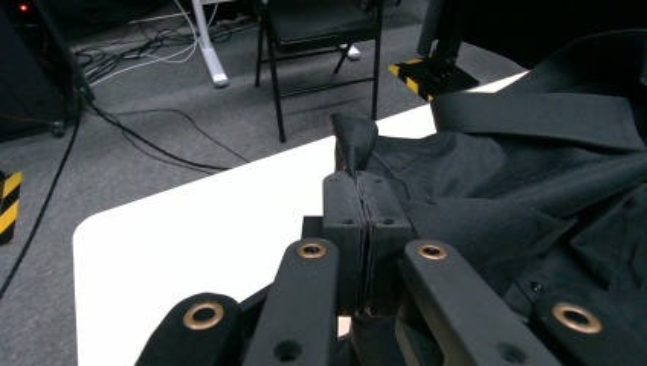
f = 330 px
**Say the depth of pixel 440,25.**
56.9 inches

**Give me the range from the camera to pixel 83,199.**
45.6 inches

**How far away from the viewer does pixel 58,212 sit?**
44.0 inches

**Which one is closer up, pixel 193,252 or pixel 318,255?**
pixel 318,255

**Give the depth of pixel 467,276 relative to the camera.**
2.5 inches

